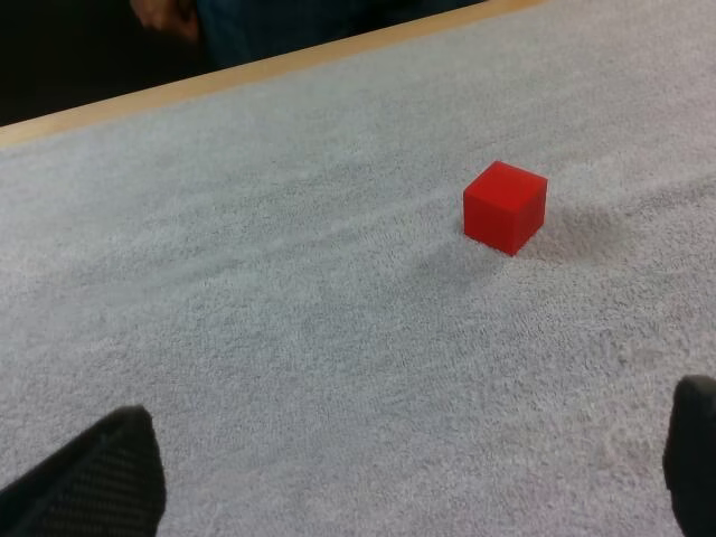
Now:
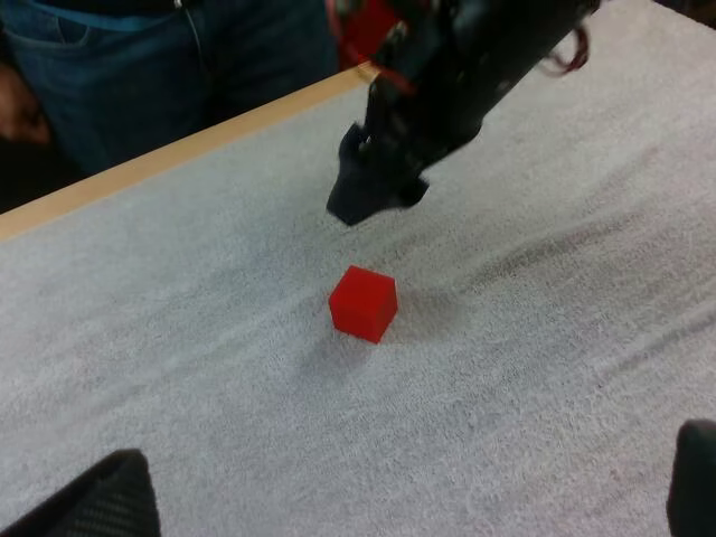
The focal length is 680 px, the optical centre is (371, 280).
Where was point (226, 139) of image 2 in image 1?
[375, 45]
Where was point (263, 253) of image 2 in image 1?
[395, 152]
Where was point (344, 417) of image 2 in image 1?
[460, 326]
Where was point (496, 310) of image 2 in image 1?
[669, 239]
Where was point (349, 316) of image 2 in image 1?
[485, 214]
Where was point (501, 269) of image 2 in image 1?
[682, 196]
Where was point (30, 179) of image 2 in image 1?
[172, 75]
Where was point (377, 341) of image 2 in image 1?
[513, 254]
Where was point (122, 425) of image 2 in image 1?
[212, 296]
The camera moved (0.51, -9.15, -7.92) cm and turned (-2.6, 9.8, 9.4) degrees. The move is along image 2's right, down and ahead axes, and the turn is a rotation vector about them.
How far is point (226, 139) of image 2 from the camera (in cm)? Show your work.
In image 1: (375, 45)
Lens distortion: small
Without the rotation = (375, 45) rotated by (2.6, -9.8, -9.4) degrees = (214, 17)
Disparity in y = 17 - 139 = -122 px
Pixels from centre = 17 - 280 = -263 px
Depth = (focal length * move down - pixels from centre * move ahead) / disparity = (680 * (-9.15) - (-263) * (-7.92)) / (-122) = (-6222 - 2082.96) / (-122) = -8304.96 / (-122) = 68.1 cm
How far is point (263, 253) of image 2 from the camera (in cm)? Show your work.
In image 1: (395, 152)
Lens distortion: small
Without the rotation = (395, 152) rotated by (2.6, -9.8, -9.4) degrees = (254, 126)
Disparity in y = 126 - 253 = -127 px
Pixels from centre = 126 - 280 = -154 px
Depth = (focal length * move down - pixels from centre * move ahead) / disparity = (680 * (-9.15) - (-154) * (-7.92)) / (-127) = (-6222 - 1219.68) / (-127) = -7441.68 / (-127) = 58.6 cm
